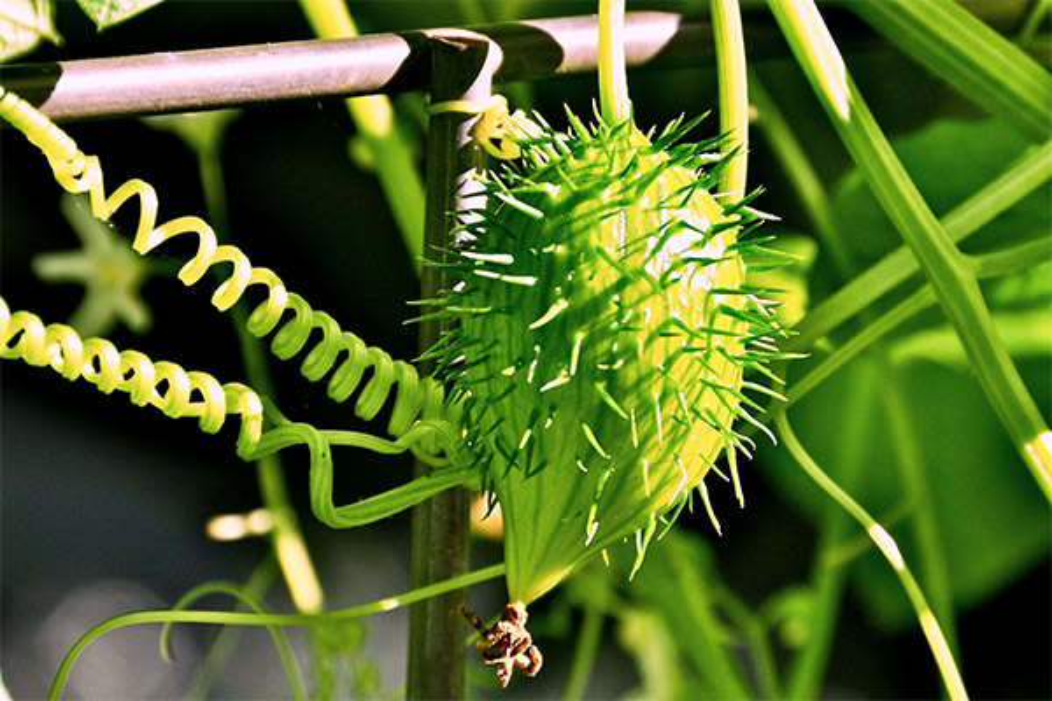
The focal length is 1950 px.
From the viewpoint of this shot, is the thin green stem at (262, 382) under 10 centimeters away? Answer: no
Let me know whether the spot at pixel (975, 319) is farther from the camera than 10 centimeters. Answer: yes
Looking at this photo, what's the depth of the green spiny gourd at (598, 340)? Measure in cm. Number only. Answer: 18.2
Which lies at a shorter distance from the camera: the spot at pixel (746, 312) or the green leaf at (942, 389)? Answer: spot at pixel (746, 312)
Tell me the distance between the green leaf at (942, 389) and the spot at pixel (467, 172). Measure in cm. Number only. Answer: 12.3
